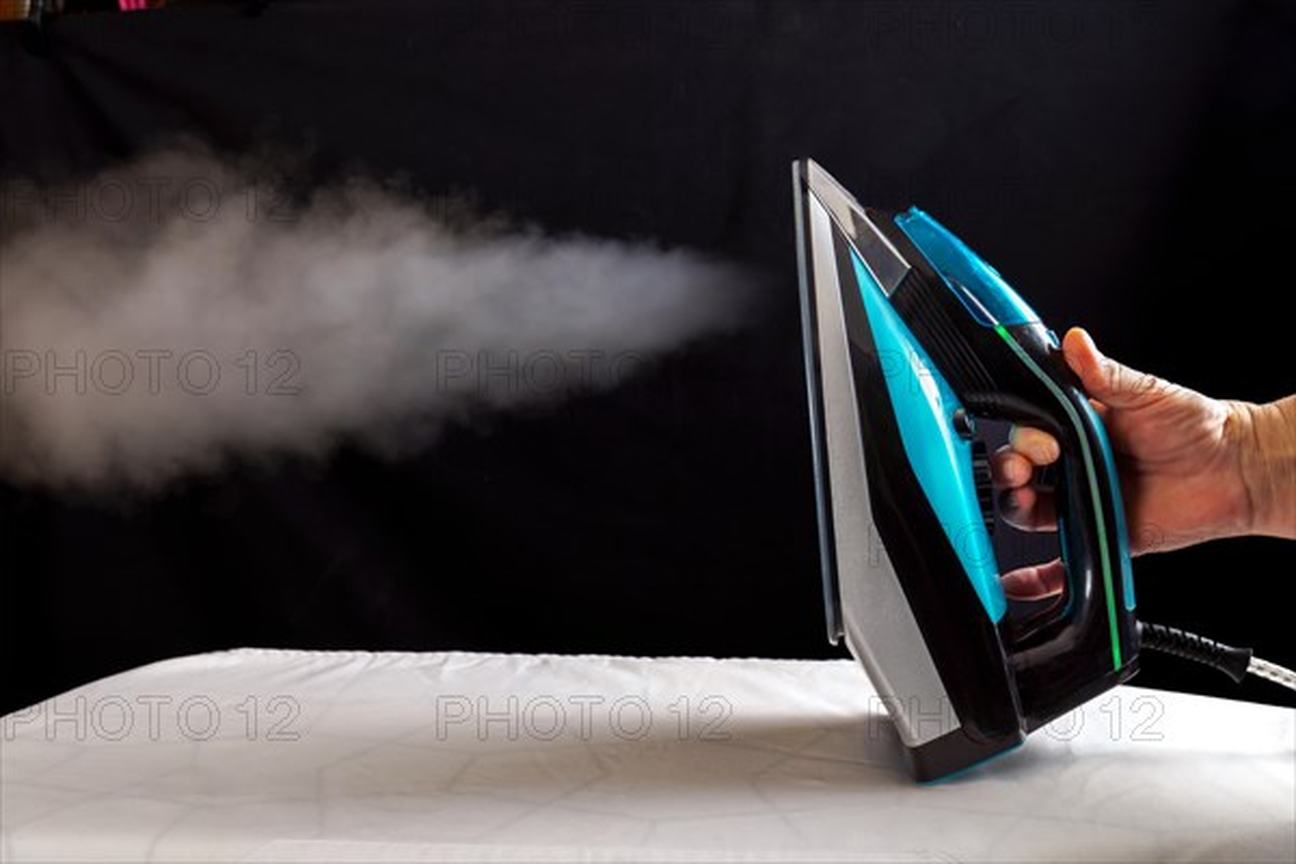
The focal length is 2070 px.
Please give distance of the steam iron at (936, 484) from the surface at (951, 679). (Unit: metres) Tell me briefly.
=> That's roughly 0.086 metres.
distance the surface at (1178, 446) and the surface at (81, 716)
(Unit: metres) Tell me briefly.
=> The distance is about 0.540 metres.
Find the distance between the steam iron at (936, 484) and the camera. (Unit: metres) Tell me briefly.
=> The steam iron at (936, 484) sits about 0.899 metres away.
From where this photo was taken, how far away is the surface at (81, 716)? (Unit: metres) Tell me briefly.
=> Roughly 0.995 metres.
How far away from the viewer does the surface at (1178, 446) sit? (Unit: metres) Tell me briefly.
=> I'd estimate 0.987 metres.
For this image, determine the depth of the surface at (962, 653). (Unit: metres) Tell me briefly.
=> Approximately 0.902 metres.
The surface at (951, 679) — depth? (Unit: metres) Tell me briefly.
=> 0.905 metres or so.
